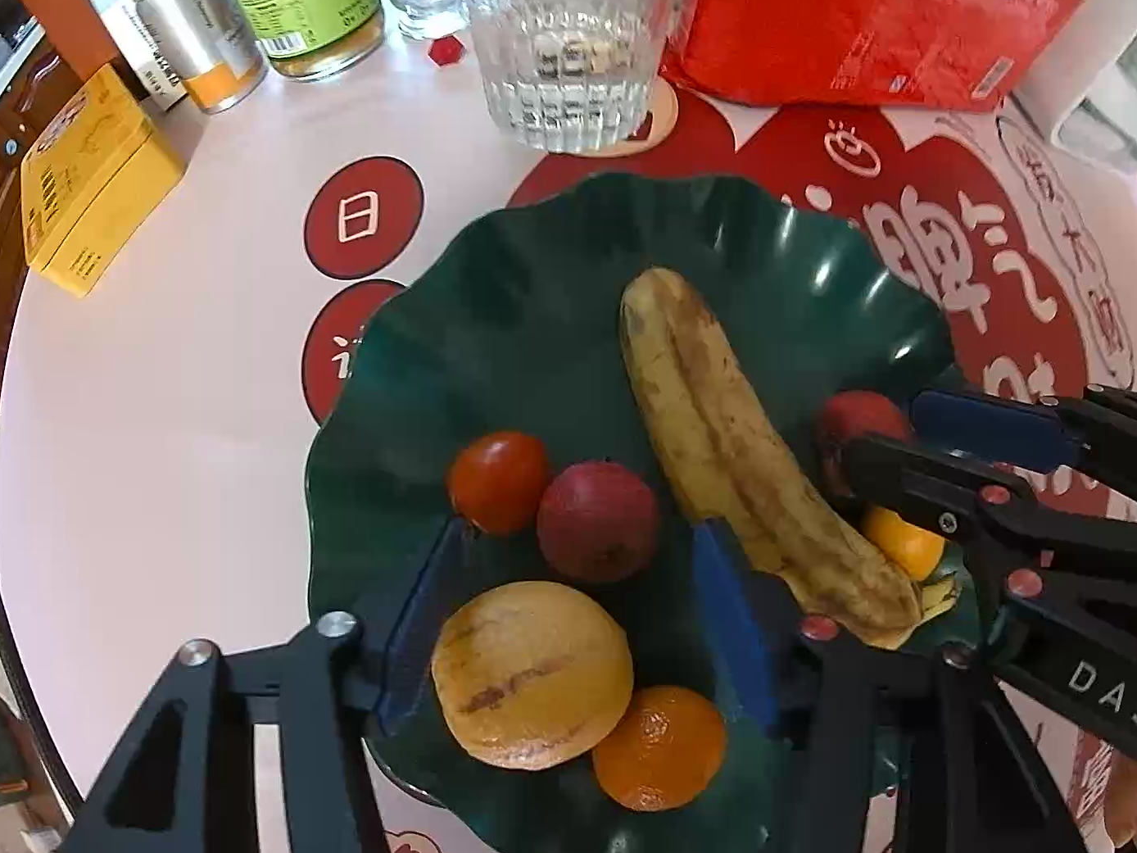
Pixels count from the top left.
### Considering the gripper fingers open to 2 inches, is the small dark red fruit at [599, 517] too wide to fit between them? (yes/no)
No.

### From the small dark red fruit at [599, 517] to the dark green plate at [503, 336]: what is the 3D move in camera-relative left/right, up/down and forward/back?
Left: 1.1 inches, up: 2.0 inches, forward: 1.3 inches.

